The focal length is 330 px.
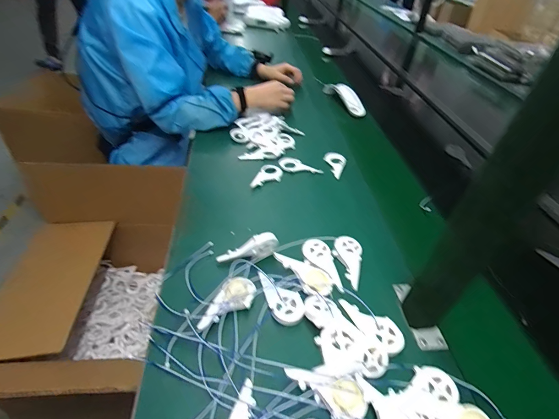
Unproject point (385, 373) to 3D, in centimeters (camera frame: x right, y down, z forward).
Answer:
(12.8, 19.8, 39.8)

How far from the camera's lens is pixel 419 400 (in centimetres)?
37.2

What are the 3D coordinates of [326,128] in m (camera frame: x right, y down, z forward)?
(0.132, -0.230, 0.918)

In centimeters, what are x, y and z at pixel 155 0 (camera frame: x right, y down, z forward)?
(-30.3, -51.3, 79.5)

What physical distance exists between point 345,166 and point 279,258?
14.08 inches

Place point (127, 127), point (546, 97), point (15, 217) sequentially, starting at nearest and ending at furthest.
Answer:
point (546, 97) < point (127, 127) < point (15, 217)

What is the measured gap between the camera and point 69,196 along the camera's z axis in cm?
88.9

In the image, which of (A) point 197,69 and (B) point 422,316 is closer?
(B) point 422,316

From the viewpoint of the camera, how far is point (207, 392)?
368 millimetres

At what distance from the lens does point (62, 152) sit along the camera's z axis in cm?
140.0

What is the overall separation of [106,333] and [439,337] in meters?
0.86

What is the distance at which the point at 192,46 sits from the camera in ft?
2.95

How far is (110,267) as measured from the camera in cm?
104.9

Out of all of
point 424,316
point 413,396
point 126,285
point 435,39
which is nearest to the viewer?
point 413,396

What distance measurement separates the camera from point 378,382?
386 millimetres

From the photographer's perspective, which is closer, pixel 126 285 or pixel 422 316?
pixel 422 316

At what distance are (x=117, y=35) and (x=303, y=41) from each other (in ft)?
3.78

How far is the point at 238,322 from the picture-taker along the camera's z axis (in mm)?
444

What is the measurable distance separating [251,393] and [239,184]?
40.9 cm

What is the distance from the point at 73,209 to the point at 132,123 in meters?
0.29

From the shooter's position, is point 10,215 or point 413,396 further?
point 10,215

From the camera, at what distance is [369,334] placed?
1.404ft

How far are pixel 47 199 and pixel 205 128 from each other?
0.46 meters
